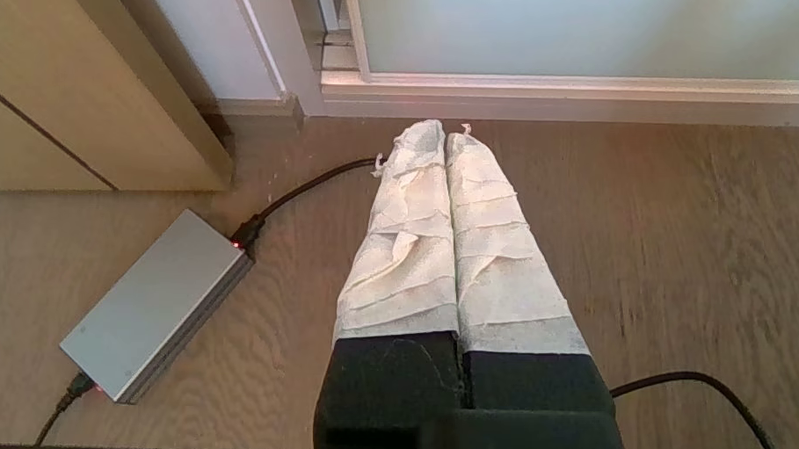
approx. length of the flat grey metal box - 8.4in.
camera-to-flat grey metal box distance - 26.4in.
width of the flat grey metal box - 4.5in.
